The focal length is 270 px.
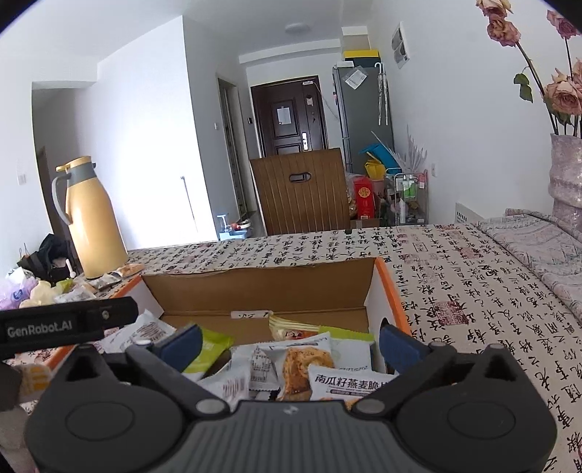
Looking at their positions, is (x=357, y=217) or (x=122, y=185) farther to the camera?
(x=122, y=185)

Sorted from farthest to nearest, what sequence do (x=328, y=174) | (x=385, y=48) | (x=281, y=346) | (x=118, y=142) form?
(x=118, y=142) → (x=385, y=48) → (x=328, y=174) → (x=281, y=346)

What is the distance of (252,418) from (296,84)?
15.990ft

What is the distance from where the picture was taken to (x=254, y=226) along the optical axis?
339.9 cm

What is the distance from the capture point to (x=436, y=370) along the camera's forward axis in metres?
0.06

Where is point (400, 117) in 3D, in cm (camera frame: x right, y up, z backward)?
(100.9, 112.8, -223.0)

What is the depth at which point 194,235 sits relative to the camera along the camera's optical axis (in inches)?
113.29

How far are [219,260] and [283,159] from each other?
699 millimetres

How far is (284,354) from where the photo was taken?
0.20 meters

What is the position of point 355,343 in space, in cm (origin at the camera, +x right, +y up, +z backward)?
(5.9, -9.5, -22.8)

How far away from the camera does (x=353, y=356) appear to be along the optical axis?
0.21 metres

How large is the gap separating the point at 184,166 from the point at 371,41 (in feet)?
8.85

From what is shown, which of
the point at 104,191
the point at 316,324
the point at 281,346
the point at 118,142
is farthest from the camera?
the point at 118,142

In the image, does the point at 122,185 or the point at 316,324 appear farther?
the point at 122,185

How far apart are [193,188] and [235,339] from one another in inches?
104.56

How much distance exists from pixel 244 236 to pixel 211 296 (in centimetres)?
254.5

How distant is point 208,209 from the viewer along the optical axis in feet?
9.05

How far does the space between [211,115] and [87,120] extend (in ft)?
5.59

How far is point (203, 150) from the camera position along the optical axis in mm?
2667

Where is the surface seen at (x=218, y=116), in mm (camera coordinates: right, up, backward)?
(-893, 1510, -3080)

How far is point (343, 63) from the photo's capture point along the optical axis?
2.47m

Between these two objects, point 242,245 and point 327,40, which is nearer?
point 242,245

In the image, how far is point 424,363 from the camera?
6.9cm
